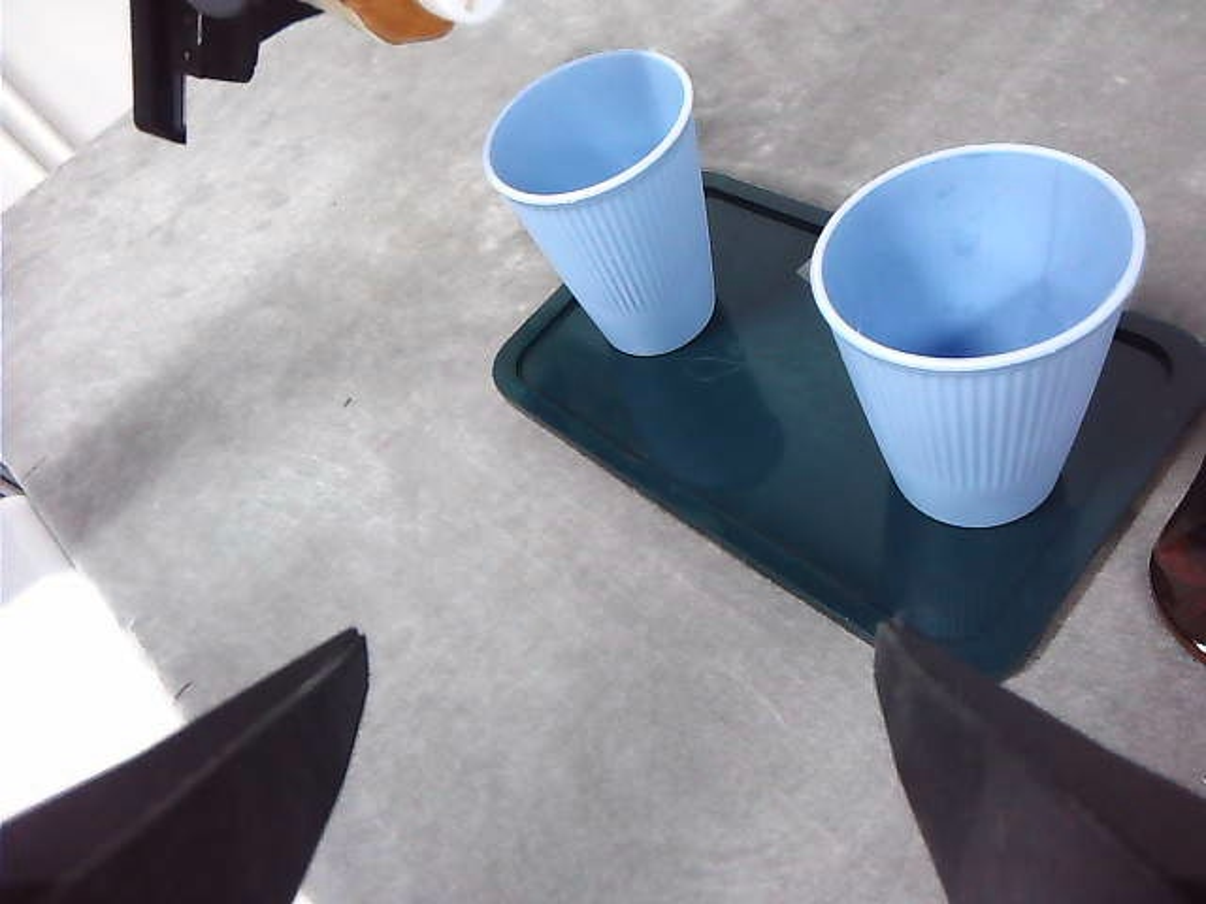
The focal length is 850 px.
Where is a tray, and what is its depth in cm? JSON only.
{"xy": [739, 432], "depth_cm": 35.2}
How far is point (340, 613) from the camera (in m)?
0.374
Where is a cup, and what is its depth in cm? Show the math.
Pixel: (973, 277)
Edge pixels: (893, 473), (1023, 146)
Size in pixels = √((1023 - 893)² + (473 - 146)²) = 352 px
True size ≈ 10.8 cm
Distance from the camera = focal length · true size / size in pixels = 850 · 10.8 / 352 = 26.1 cm
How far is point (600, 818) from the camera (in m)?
0.290
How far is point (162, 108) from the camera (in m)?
0.337
